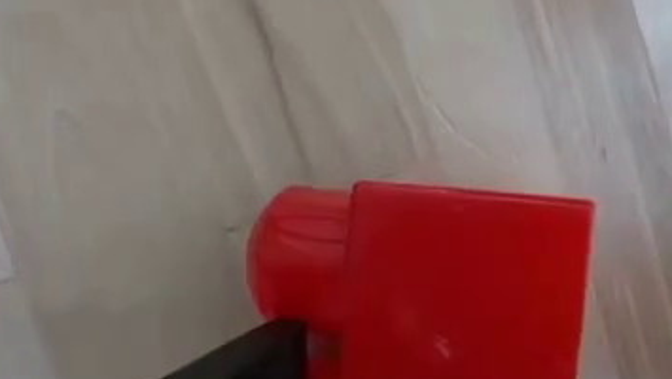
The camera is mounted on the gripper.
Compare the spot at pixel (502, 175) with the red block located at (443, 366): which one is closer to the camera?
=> the red block located at (443, 366)
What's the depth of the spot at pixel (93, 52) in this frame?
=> 12.4 cm
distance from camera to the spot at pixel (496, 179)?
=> 11.2 cm
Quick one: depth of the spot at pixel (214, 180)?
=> 12.1 cm
